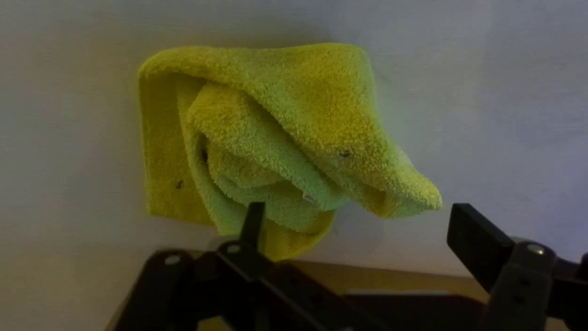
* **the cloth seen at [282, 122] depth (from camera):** 0.21 m
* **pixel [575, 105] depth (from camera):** 0.25 m
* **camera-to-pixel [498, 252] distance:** 0.12 m
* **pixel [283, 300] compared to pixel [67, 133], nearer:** pixel [283, 300]
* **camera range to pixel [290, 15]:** 0.24 m
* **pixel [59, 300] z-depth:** 0.44 m
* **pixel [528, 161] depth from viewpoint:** 0.28 m
